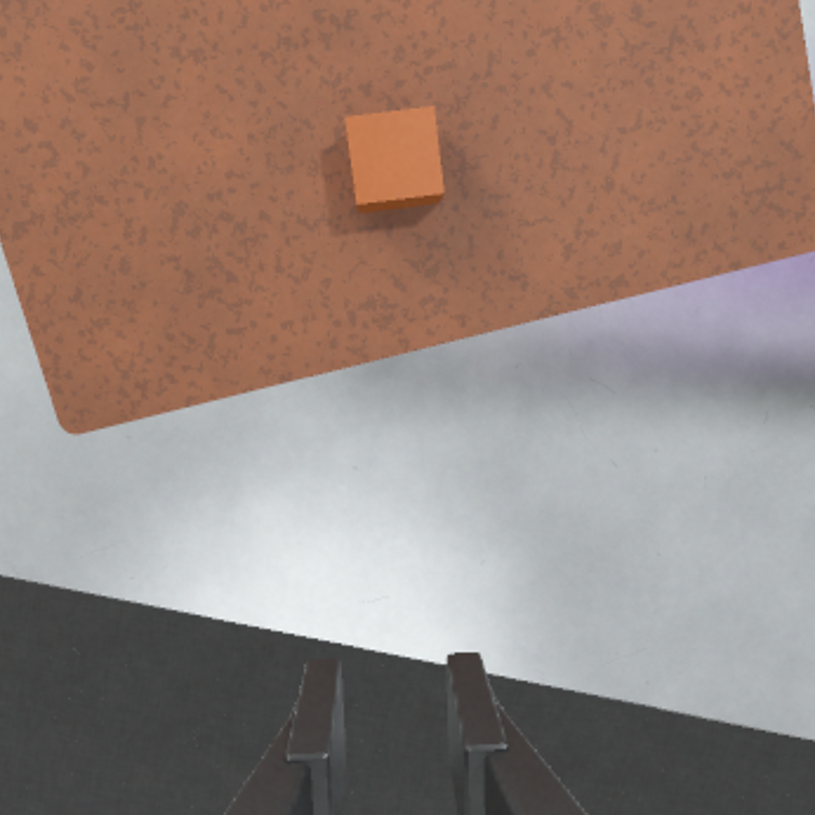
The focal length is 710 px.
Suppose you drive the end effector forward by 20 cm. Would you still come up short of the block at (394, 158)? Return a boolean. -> True
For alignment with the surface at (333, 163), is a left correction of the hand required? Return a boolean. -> True
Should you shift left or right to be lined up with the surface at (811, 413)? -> right
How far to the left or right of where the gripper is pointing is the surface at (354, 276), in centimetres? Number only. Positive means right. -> -1.8
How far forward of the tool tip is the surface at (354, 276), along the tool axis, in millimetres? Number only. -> 301
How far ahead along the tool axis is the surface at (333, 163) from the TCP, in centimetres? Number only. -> 30.1
